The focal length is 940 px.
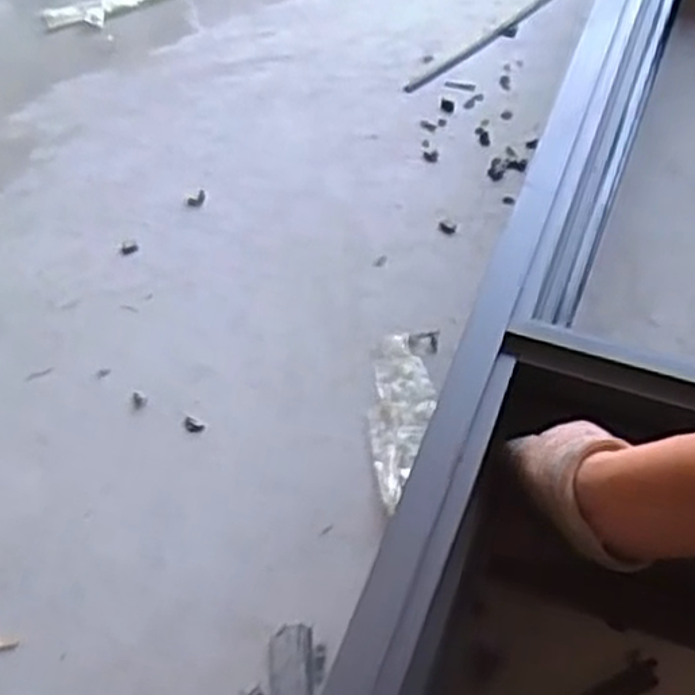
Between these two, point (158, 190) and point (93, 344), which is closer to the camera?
point (93, 344)

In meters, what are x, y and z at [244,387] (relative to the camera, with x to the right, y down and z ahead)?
(-0.098, 0.041, 0.891)

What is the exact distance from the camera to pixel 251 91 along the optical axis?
1218 mm

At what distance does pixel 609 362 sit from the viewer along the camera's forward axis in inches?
23.80

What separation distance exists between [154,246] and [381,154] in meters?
0.283

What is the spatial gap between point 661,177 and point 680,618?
545 mm

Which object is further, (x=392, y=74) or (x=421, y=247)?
(x=392, y=74)

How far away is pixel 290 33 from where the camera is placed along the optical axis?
1291 mm

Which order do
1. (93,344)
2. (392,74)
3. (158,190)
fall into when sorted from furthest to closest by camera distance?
1. (392,74)
2. (158,190)
3. (93,344)

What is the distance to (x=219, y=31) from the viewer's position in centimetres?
129.0

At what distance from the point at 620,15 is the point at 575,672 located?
0.550 m

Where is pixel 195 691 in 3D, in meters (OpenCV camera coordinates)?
(-0.120, 0.271, 0.701)

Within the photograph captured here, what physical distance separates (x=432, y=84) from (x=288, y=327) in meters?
0.421

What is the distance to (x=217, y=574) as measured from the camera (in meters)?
0.764

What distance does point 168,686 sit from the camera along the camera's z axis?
705 mm

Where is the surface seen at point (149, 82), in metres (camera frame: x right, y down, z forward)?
(-0.246, -0.319, 1.204)

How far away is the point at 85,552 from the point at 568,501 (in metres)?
0.443

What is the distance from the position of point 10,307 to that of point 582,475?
0.668m

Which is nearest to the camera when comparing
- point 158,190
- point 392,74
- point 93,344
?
point 93,344

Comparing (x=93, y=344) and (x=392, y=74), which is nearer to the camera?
(x=93, y=344)

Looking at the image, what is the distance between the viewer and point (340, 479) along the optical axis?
822 millimetres

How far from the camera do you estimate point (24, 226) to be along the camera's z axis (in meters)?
1.041

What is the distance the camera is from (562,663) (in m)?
0.705
